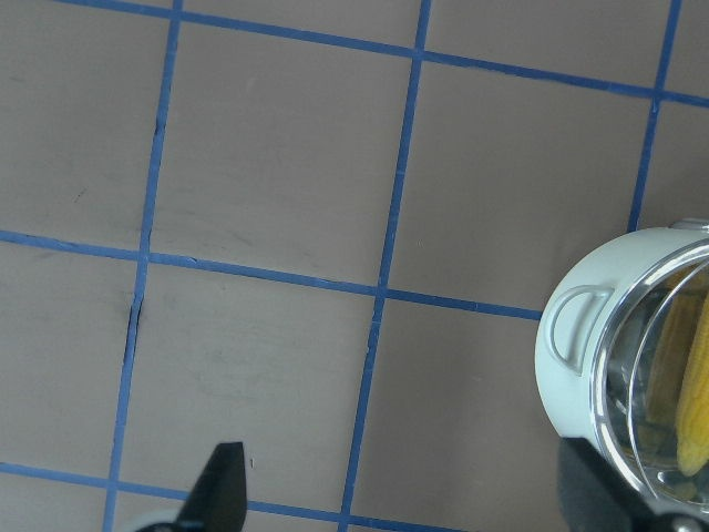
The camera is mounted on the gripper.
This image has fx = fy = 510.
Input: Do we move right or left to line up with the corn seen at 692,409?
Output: Right
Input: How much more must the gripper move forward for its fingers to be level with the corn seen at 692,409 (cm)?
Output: 27.3 cm
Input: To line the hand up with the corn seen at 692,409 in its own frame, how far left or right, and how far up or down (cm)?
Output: 27.8 cm to the right, 9.5 cm down
